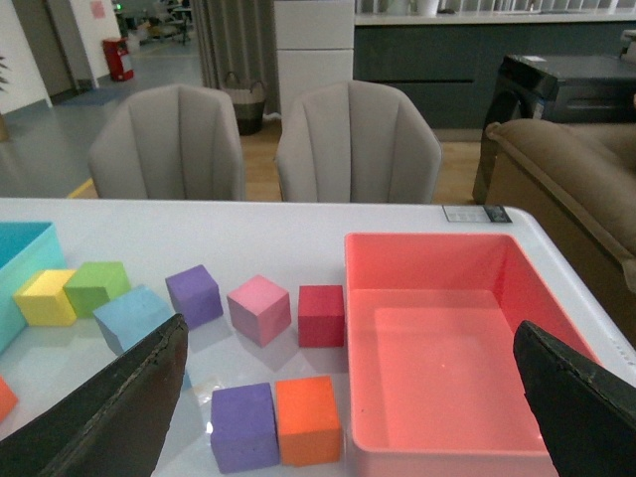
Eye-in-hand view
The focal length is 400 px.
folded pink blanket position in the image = folded pink blanket not found
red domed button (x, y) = not in frame
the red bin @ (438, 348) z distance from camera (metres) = 0.537
